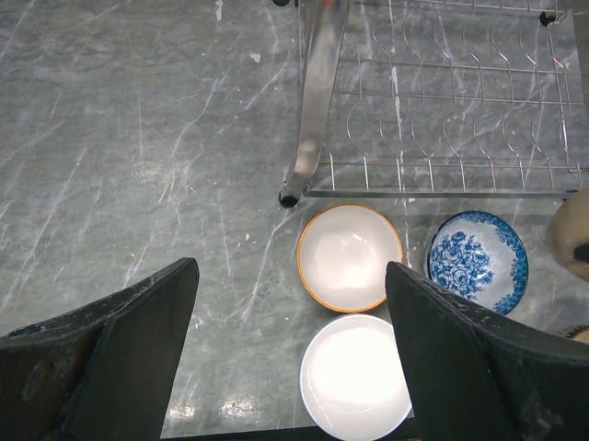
Question: Is the surface at (49, 408) further back in the scene than the surface at (117, 195)? (Y/N)
Answer: N

Question: For this image, determine the depth of the surface at (456, 101). Round it.
Answer: Somewhere near 47 cm.

Question: Let me know the depth of the surface at (557, 134). Round it.
Answer: Roughly 49 cm.

Question: From this vantage point, how far off is the surface at (233, 268)? Round it.
Answer: Around 40 cm.

Question: Quick check: how far is the surface at (528, 23) from the surface at (233, 268)? Round it.
Answer: Around 53 cm.

Question: In this picture, how far from the camera is the surface at (246, 56)? Round it.
Answer: About 44 cm from the camera.

Question: Please report the distance between the lens and the surface at (528, 23). Round it.
Answer: It's 50 cm away.

Question: Now find how far the surface at (246, 56) is from the surface at (49, 408). Round it.
Answer: About 45 cm apart.

